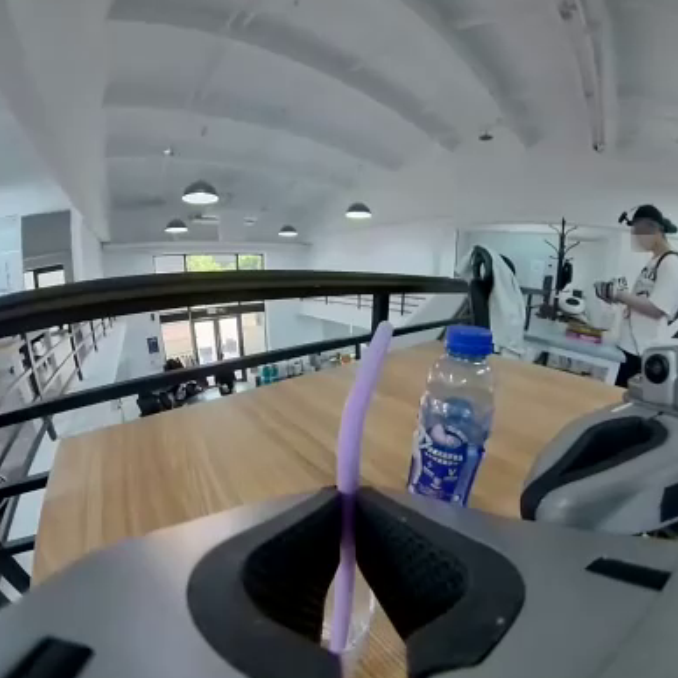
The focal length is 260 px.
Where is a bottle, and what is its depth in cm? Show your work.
Pixel: (456, 407)
Edges: (420, 403), (490, 421)
Size in the image = √((490 - 420)² + (421 - 403)²) = 72 px
Physical size ≈ 6.3 cm
Depth = focal length × physical size / size in the image = 260 × 6.3 / 72 = 22.8 cm
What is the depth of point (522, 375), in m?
0.74
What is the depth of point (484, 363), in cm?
21.2
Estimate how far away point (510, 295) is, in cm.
105.1
